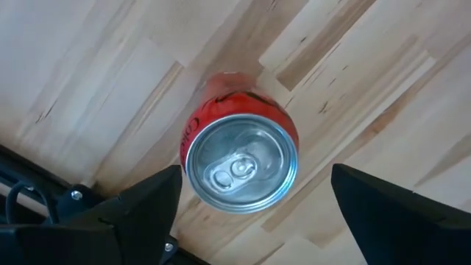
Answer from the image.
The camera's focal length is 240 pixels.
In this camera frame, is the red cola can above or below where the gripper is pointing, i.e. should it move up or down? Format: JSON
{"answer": "up"}
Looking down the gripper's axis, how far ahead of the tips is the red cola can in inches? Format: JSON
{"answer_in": 0.3}
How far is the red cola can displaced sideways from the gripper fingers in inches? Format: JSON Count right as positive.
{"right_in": -0.4}
